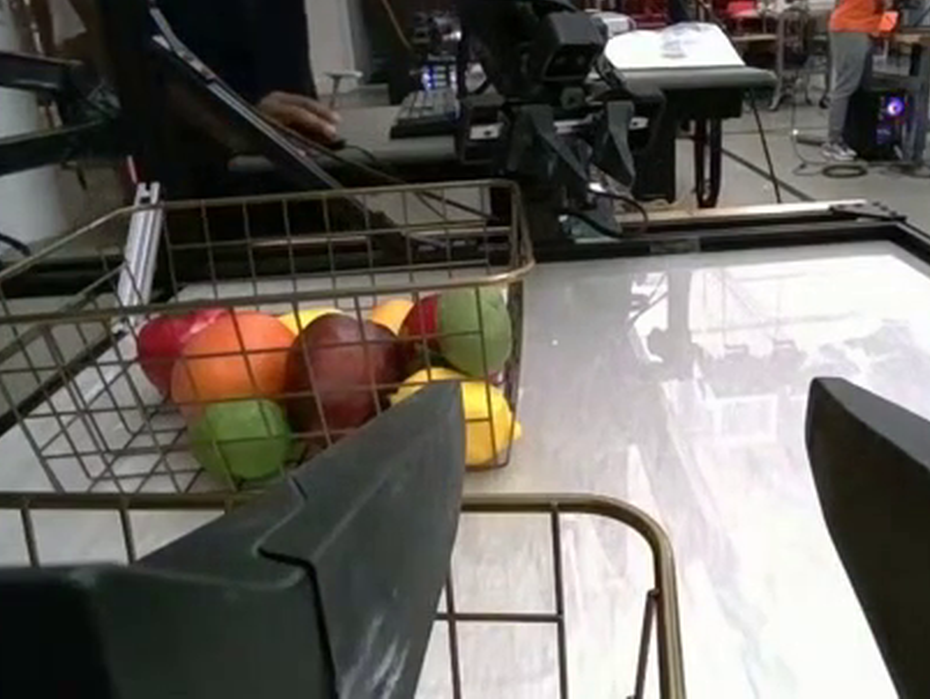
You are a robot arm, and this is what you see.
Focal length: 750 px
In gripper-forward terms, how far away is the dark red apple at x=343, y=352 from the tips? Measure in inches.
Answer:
approximately 11.3 in
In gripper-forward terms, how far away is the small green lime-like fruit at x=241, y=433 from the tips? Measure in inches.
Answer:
approximately 9.8 in
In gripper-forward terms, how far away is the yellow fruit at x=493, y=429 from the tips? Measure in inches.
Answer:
approximately 10.3 in
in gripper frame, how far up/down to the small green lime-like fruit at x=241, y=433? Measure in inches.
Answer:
6.2 in down
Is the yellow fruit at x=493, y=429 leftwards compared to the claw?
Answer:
yes
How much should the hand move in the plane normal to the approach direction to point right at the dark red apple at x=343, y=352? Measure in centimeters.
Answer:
13.7 cm to the left and 12.7 cm down
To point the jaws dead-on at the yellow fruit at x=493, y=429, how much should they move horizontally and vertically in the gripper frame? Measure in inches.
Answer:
2.0 in to the left and 6.3 in down
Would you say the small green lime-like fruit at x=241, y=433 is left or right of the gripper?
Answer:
left
